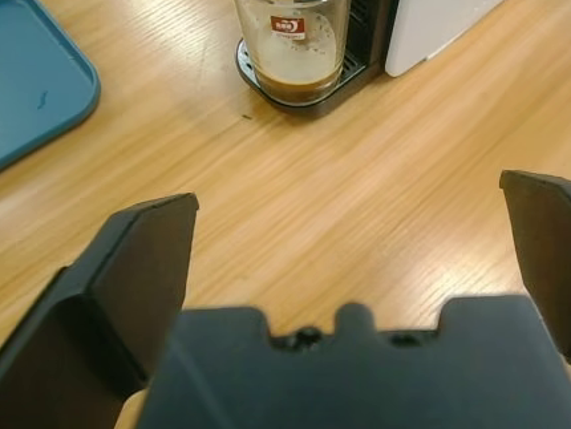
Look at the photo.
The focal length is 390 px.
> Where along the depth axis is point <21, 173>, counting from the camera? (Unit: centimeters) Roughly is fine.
Roughly 31 cm.
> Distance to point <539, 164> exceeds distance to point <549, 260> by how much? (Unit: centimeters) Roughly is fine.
Something like 20 cm.
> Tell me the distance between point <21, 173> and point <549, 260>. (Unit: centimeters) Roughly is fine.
Estimated: 33 cm.
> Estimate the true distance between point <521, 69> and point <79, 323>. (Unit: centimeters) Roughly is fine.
Looks like 37 cm.
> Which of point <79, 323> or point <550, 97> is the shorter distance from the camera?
Pretty sure it's point <79, 323>.
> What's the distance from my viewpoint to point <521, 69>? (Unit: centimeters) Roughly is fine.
I'd say 32 cm.
